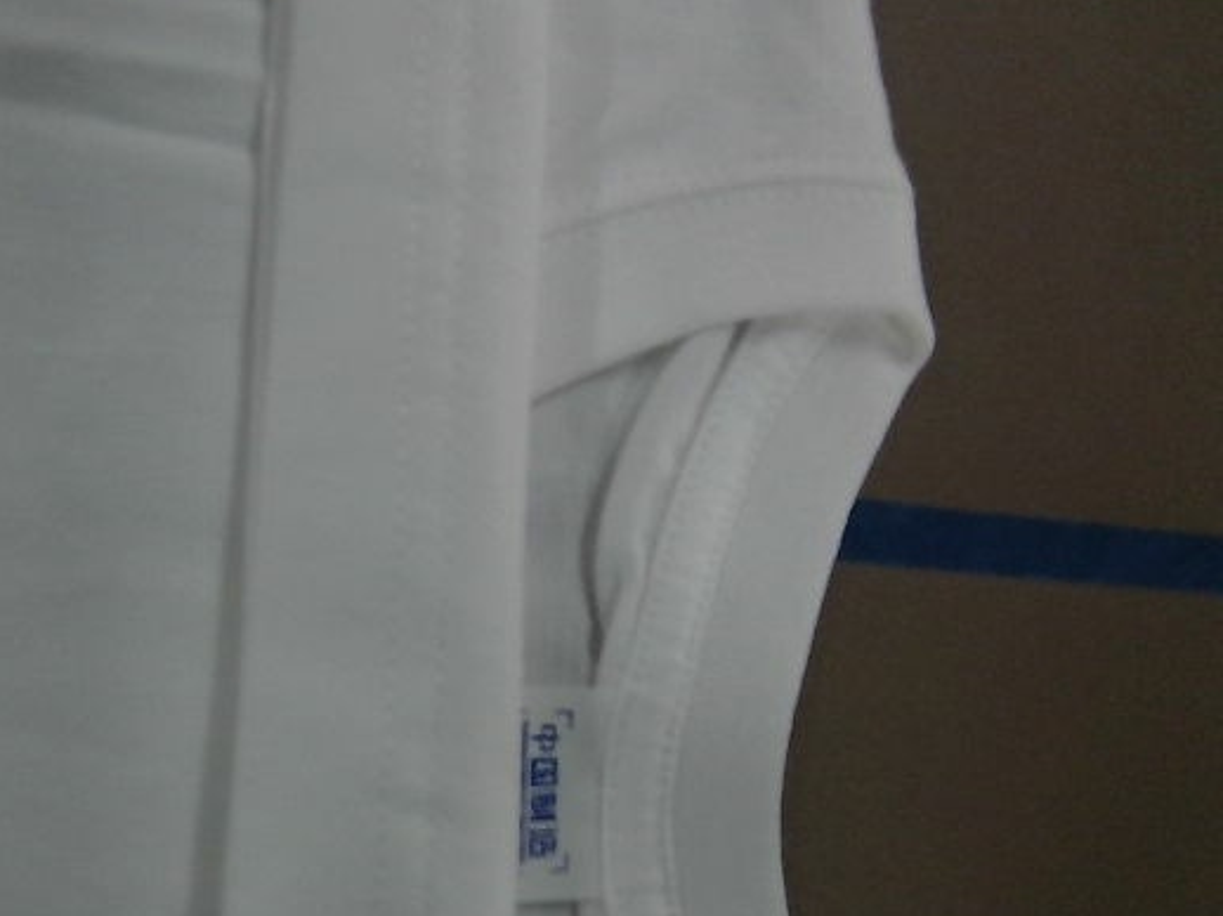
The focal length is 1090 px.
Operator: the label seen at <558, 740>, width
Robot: Around 0.4 inches
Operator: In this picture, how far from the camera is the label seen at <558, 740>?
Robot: Around 6.0 inches
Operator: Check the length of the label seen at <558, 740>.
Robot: Around 1.2 inches
